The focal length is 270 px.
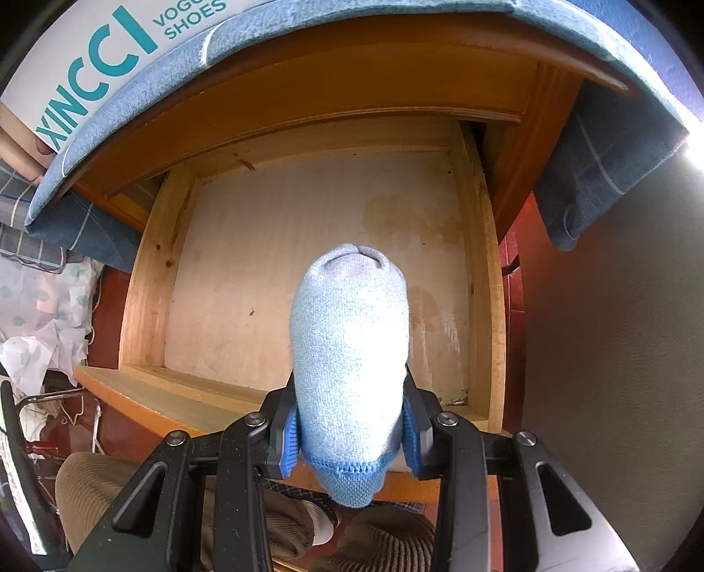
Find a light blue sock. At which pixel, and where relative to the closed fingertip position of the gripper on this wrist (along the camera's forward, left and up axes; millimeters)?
(350, 352), offset (-47, 1, 20)

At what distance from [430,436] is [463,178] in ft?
0.727

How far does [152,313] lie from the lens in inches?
10.31

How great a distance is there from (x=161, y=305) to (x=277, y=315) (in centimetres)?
16.5

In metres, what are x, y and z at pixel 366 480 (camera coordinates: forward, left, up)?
(0.077, -0.006, -0.062)

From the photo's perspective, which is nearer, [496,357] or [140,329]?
[496,357]

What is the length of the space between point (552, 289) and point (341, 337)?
310 mm

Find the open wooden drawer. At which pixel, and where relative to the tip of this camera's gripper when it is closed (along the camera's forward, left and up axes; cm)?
(149,282), offset (12.8, 24.1, 5.7)

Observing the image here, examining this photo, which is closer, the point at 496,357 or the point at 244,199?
the point at 496,357

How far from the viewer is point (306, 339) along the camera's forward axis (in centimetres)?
8.7

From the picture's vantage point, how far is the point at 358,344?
8.3 centimetres

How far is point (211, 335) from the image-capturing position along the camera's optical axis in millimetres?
268

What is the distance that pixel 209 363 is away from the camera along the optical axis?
10.23 inches

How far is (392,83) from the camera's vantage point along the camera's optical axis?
103mm

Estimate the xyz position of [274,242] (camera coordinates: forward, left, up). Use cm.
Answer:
(27.9, 8.2, 6.2)

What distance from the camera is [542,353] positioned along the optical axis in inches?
11.14

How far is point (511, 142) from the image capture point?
0.130m

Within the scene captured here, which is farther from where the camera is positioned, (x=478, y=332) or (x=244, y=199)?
(x=244, y=199)

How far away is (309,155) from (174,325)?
0.269 metres
